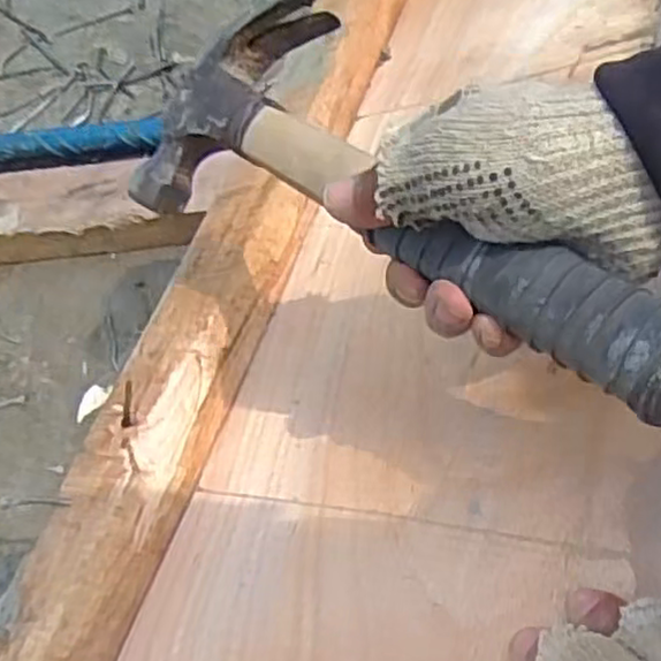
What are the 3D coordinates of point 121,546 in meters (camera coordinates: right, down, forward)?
(-0.101, 0.109, 0.421)

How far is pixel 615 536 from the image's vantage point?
0.902ft

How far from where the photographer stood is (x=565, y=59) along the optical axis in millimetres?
468

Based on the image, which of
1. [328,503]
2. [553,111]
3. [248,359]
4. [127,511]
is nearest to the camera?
[553,111]

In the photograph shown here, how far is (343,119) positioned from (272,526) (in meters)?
0.299

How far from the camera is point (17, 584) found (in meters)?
0.432

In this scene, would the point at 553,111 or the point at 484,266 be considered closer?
the point at 553,111

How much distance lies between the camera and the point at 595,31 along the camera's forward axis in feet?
1.528

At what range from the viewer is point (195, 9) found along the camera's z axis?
0.761 m

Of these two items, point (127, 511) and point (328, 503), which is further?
point (127, 511)

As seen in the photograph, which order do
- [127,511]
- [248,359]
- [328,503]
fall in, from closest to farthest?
[328,503] → [127,511] → [248,359]

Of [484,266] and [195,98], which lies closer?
[484,266]

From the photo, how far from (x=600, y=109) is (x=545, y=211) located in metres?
0.036

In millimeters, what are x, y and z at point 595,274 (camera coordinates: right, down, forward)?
(89, -19, 254)

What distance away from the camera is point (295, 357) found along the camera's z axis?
46.9 cm

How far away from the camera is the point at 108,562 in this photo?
1.364 feet

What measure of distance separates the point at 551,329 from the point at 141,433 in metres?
0.270

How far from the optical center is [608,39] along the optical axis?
0.454 meters

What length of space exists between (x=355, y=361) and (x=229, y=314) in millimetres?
89

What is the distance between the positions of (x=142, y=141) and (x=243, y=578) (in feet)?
1.354

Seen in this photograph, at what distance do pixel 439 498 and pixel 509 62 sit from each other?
301 mm

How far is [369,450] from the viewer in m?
0.387

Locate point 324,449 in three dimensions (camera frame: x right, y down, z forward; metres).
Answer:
(-0.001, 0.061, 0.409)
